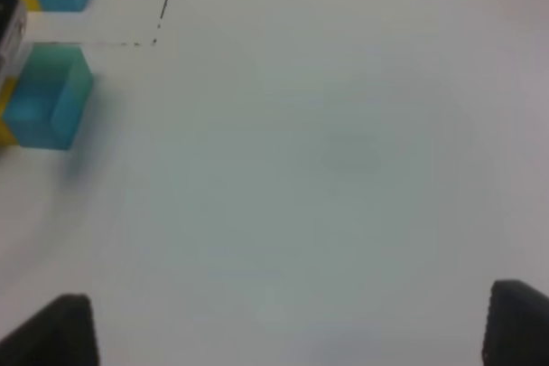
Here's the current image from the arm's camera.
L/R of the blue block at pixel column 43, row 111 w.r.t. gripper: left
distance camera to the blue block at pixel column 43, row 111 (millimeters): 419
